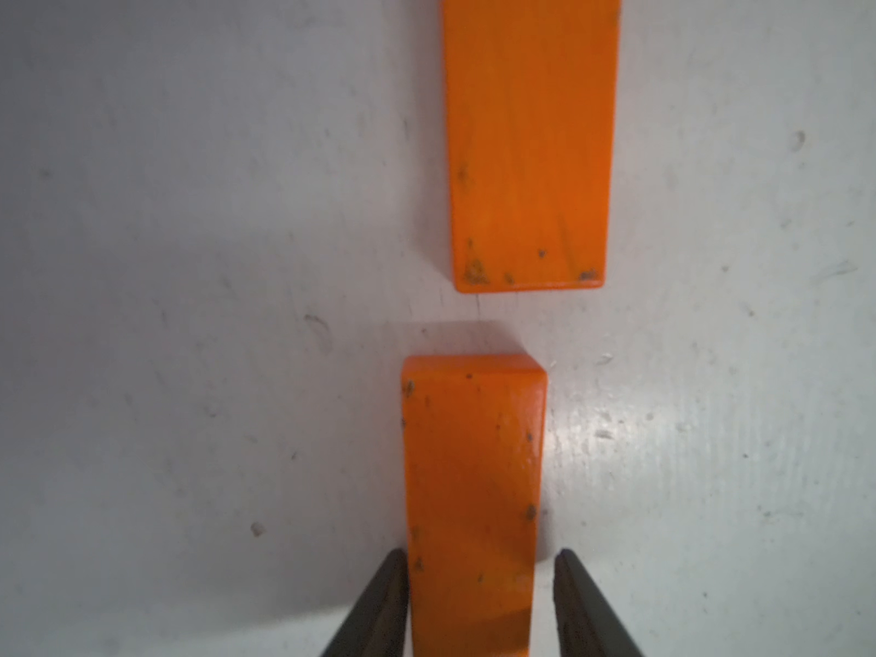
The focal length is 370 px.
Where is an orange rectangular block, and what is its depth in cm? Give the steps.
Pixel: (530, 53)
Opposite edges: (448, 146), (611, 146)
Apparent size = 611 - 448 = 163 px
True size: about 2.8 cm
Distance = focal length * true size / apparent size = 370 * 2.8 / 163 = 6.4 cm
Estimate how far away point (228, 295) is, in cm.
7.5
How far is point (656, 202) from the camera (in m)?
0.078
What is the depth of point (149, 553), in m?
0.087
